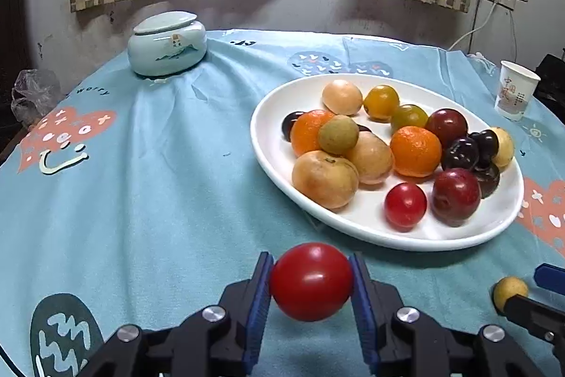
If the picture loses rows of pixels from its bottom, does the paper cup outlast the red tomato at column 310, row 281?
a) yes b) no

a)

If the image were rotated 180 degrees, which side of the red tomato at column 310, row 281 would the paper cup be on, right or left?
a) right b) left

b)

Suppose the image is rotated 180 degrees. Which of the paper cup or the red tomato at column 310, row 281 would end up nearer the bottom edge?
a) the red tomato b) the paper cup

b)

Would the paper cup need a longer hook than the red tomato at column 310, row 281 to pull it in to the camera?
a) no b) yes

b)

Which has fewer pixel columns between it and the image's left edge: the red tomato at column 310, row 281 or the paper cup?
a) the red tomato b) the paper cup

a)

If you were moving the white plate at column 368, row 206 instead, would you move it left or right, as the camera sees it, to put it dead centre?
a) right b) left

b)

